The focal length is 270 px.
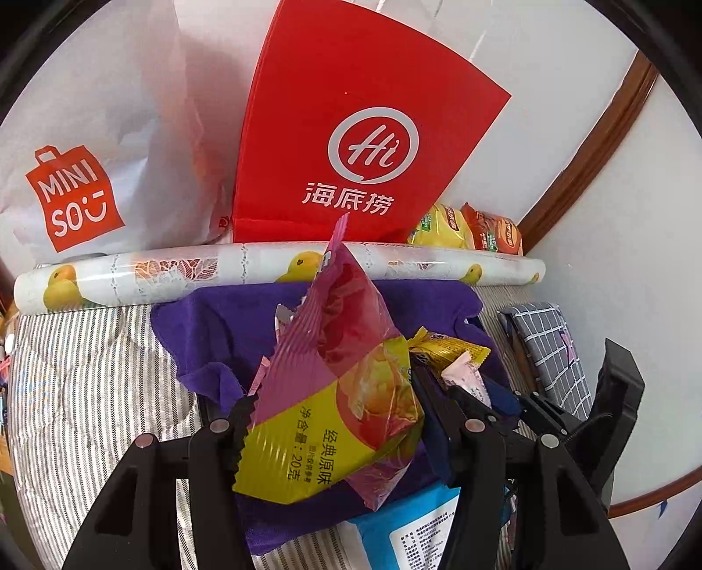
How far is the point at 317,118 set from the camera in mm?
173

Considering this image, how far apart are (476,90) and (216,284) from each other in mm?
294

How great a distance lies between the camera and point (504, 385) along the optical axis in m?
0.29

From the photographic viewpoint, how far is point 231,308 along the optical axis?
8.89 inches

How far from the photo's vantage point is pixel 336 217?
280mm

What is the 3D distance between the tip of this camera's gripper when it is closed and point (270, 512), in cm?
13.0

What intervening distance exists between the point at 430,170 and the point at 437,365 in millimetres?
203

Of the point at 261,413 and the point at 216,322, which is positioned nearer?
the point at 261,413

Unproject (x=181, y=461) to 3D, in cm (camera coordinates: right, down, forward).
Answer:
(-5.2, 4.9, 6.3)

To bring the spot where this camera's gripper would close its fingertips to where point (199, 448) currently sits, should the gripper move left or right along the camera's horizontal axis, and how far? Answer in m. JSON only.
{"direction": "left", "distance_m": 0.043}

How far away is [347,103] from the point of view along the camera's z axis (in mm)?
166

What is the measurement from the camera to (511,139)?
1.189 ft

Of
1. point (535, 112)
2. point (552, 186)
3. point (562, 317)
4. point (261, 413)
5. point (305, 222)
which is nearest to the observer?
point (261, 413)

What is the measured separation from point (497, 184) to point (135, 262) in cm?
61.4

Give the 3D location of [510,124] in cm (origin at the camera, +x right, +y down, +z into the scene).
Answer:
(29.2, -32.1, 33.1)

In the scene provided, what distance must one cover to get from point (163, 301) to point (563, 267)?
2.668 ft

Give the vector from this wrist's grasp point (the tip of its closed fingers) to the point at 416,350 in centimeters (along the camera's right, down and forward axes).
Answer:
(7.2, 1.2, 13.4)

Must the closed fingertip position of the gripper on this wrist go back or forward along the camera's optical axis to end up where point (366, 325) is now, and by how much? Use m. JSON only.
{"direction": "back", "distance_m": 0.030}

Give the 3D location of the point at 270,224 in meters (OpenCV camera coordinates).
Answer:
(-0.079, -0.084, 0.266)

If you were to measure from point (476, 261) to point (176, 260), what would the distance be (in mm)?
371

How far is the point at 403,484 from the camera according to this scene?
0.596 feet

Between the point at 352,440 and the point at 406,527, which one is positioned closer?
the point at 352,440

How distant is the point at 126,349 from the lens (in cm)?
18.6

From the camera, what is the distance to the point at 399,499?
0.524ft

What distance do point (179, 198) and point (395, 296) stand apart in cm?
24.6

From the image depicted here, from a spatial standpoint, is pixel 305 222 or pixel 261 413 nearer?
pixel 261 413

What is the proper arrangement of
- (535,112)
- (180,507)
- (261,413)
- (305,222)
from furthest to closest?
(535,112) > (305,222) > (180,507) > (261,413)
